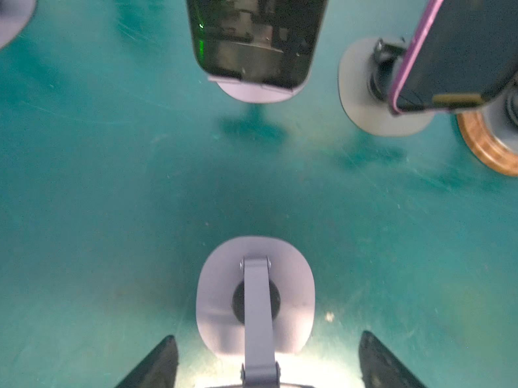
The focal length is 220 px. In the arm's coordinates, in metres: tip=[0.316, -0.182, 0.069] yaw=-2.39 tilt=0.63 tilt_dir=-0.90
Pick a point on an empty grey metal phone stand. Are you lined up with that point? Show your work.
Empty grey metal phone stand: at (255, 272)
Where the gripper would land if it went straight down: (261, 327)
Offset right in the image ~ -0.002 m
Offset up in the image ~ 0.025 m
Image right, in the arm's axes = (cos(yaw), sin(yaw)) = (cos(-2.39), sin(-2.39)) = (-0.731, -0.683)
Image up, in the arm's axes = (-sin(yaw), cos(yaw)) = (0.683, -0.731)
Move = offset right * image right + offset up * image up = -0.002 * (-0.731, -0.683) + 0.025 * (0.683, -0.731) = (0.019, -0.017) m
New position = tip + move = (0.316, -0.182) + (0.019, -0.017) = (0.335, -0.199) m
Length of the move = sqrt(0.019**2 + (-0.017)**2) = 0.025 m
Lined up (within 0.02 m)? 0.025 >= 0.02, so no
